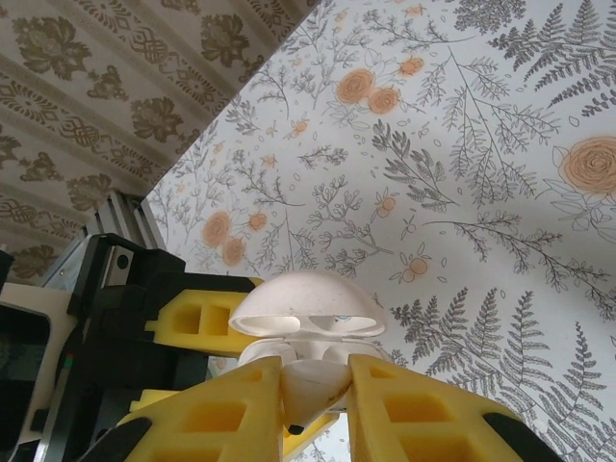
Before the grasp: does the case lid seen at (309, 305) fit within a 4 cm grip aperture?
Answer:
yes
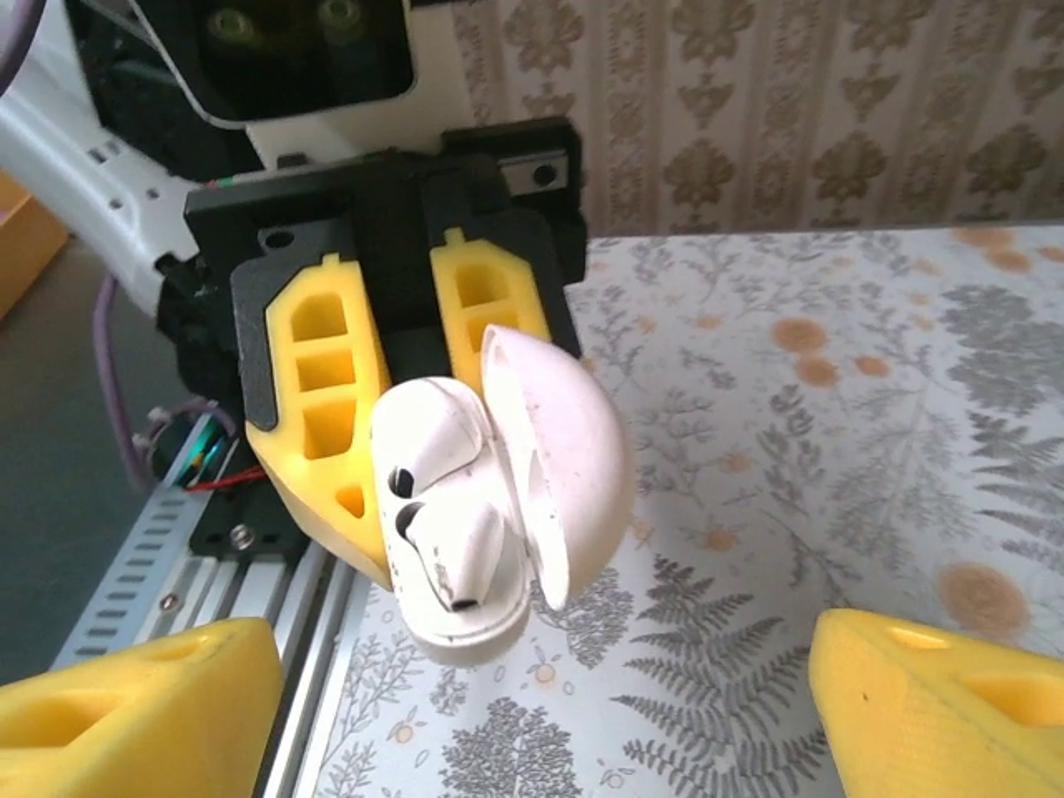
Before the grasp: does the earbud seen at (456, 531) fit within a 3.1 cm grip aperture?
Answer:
yes
